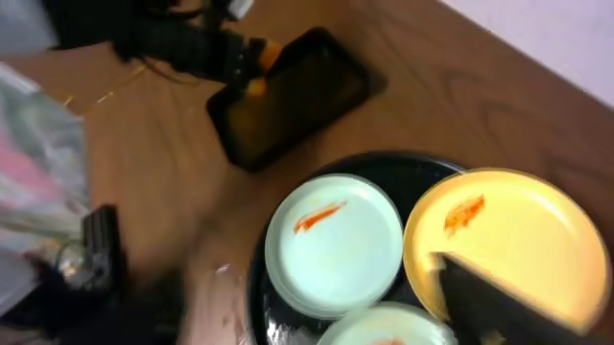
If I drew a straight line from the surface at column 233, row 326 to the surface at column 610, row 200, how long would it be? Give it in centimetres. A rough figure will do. The vector from the surface at column 233, row 326 to the surface at column 610, row 200 has a length of 48 cm.
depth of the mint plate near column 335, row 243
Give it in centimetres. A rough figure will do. The range from the camera to the mint plate near column 335, row 243 is 42 cm.
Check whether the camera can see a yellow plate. Yes
